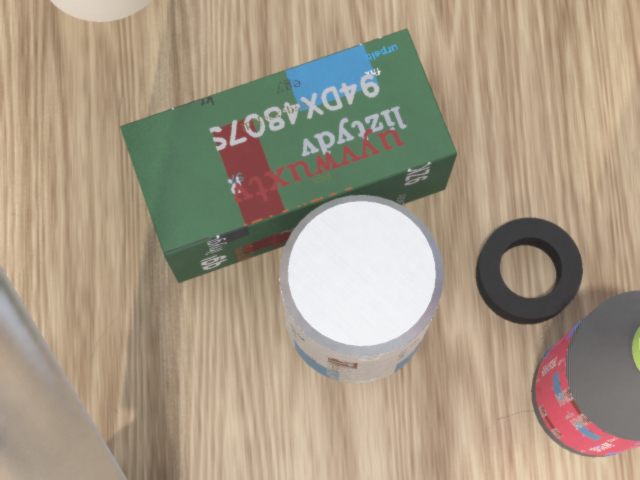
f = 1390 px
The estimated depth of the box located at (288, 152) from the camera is sixty-seven centimetres.
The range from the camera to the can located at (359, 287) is sixty-two centimetres.
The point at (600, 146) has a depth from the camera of seventy-five centimetres.
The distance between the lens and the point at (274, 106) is sixty-eight centimetres.
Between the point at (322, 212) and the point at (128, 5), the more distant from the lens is the point at (128, 5).
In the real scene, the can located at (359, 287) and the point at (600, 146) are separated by twenty centimetres, point to point.
